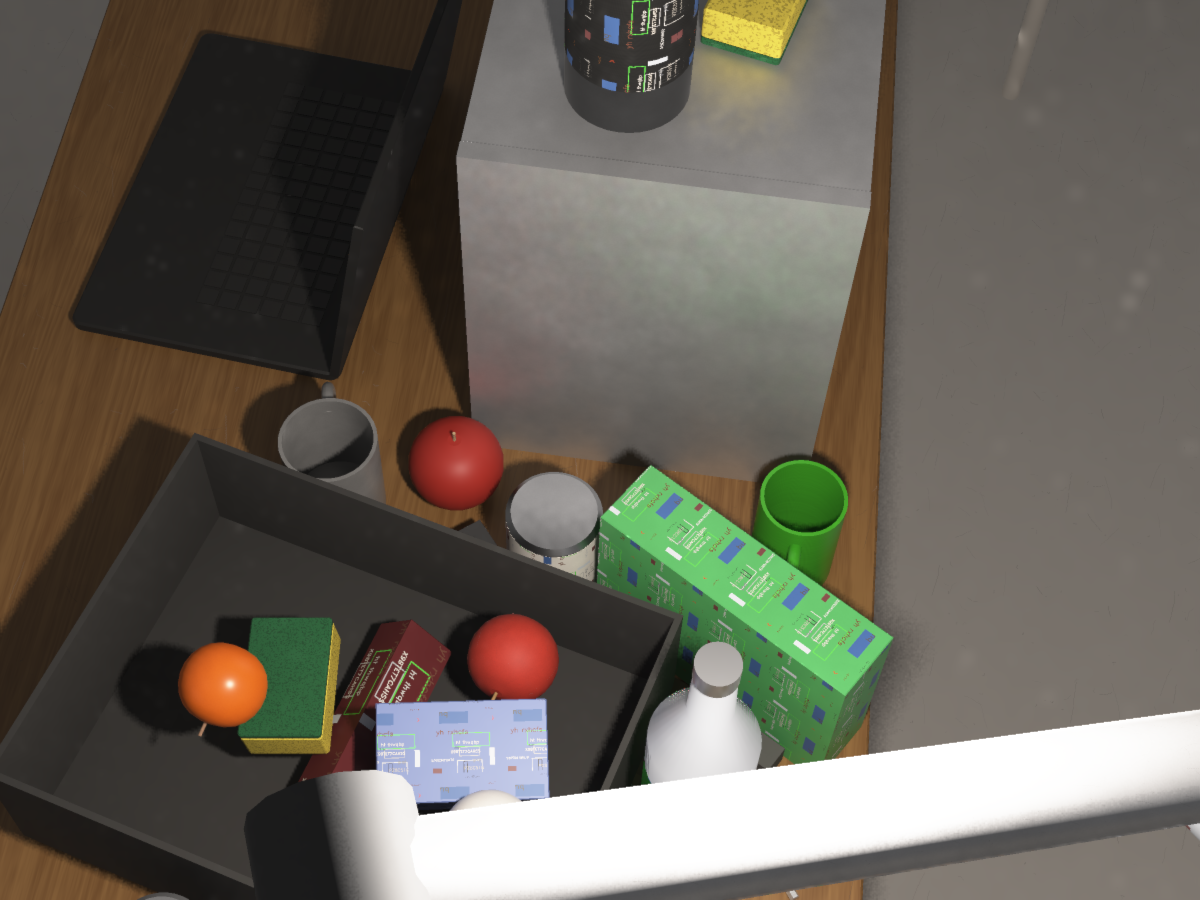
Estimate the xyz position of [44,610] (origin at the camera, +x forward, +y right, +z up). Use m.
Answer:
(1.477, -0.440, -0.127)

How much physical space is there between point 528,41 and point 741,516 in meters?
0.442

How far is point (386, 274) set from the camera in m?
1.660

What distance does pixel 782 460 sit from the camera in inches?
59.97

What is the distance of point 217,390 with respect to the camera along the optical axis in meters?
1.591

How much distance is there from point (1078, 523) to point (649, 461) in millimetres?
1168

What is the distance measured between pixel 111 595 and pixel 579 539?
0.346m

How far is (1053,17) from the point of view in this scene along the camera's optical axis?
3.045 m

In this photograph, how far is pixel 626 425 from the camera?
1.511 m

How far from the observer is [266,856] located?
65.7cm

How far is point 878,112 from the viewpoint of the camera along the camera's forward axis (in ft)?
5.829

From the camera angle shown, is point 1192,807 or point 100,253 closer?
point 1192,807

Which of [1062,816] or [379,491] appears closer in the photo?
[1062,816]

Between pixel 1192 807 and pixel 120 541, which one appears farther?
pixel 120 541

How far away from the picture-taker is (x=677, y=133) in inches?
50.17

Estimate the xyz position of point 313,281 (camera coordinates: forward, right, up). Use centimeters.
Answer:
(163.8, -25.1, 14.8)

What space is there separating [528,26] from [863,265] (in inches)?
18.80
